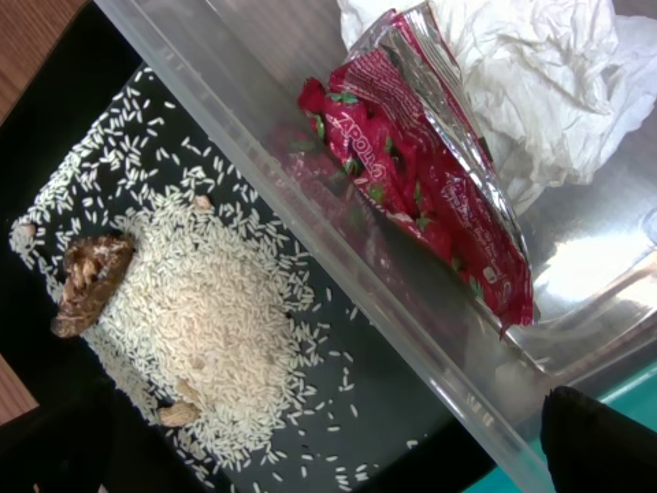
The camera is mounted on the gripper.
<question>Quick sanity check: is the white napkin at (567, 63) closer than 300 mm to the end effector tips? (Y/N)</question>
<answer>Y</answer>
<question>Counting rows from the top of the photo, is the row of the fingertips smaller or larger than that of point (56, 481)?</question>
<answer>smaller</answer>
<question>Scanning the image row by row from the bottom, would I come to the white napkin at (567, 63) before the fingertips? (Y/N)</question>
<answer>N</answer>
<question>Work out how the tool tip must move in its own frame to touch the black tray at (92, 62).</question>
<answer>123 mm to the left, 58 mm up and 173 mm forward</answer>
